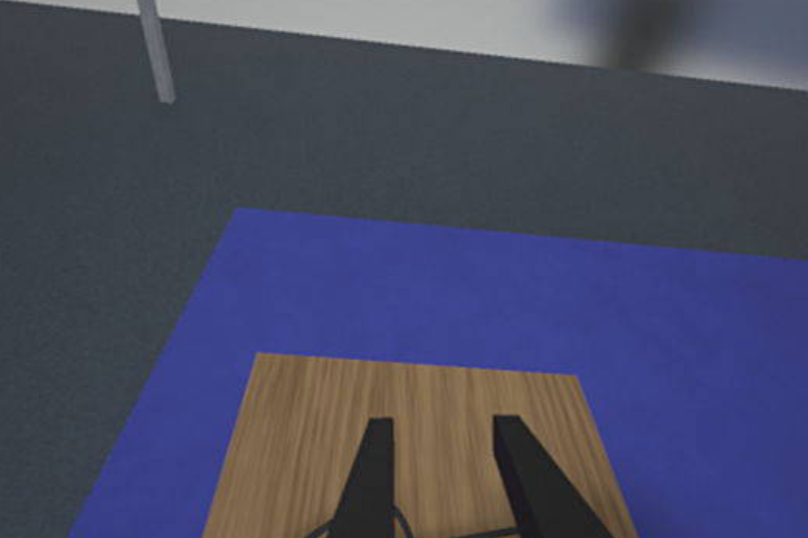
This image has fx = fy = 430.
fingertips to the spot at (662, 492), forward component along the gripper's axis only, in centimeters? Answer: 24.9 cm
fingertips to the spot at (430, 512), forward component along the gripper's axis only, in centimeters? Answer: 21.4 cm
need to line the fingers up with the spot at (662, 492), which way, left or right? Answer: right
